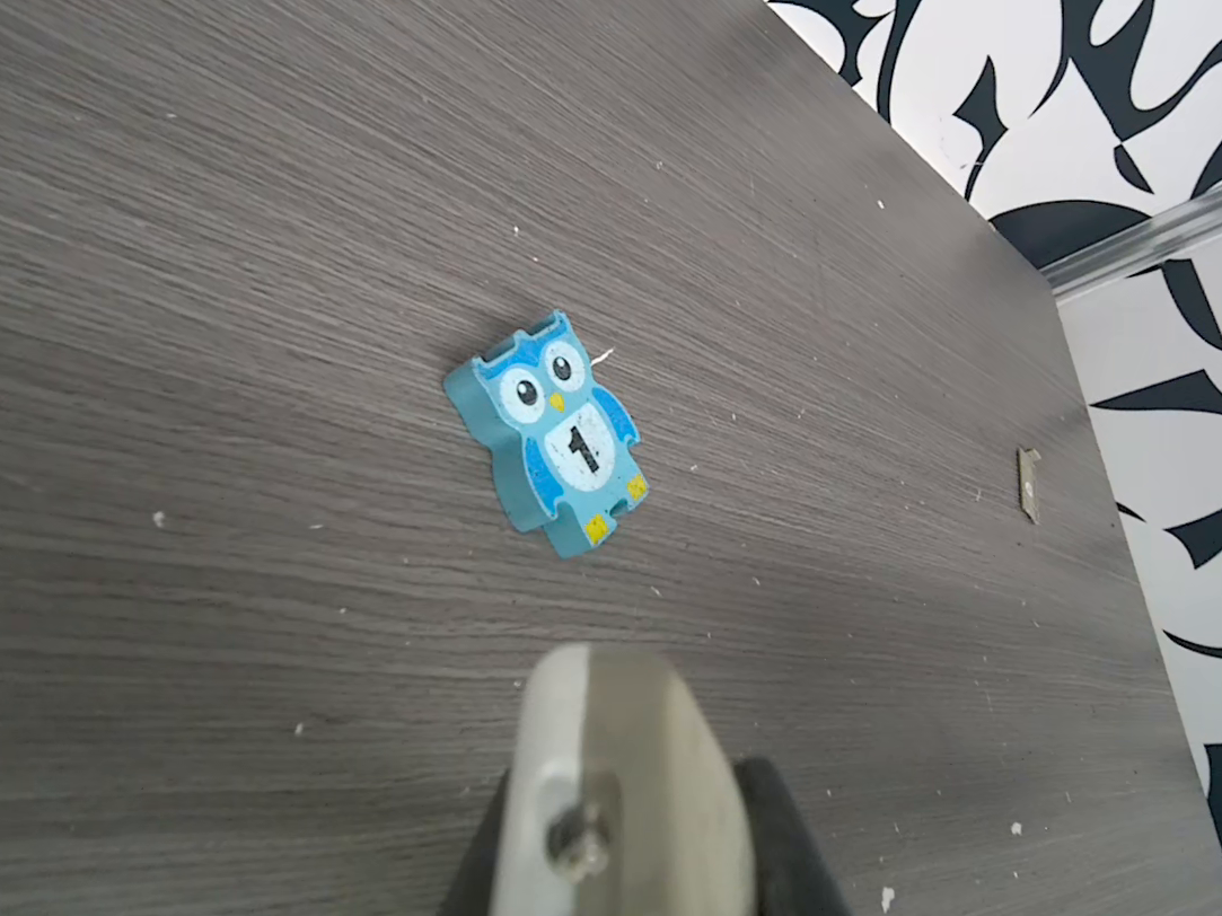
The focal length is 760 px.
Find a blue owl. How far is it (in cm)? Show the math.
Location: (557, 431)
Endpoints: (499, 345), (608, 535)
Size in the image = √((608 − 499)² + (535 − 345)²) = 219 px
Physical size ≈ 6.9 cm
Depth = focal length × physical size / size in the image = 760 × 6.9 / 219 = 23.9 cm
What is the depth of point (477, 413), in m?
0.24
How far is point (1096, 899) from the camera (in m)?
0.44
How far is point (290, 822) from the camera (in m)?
0.18
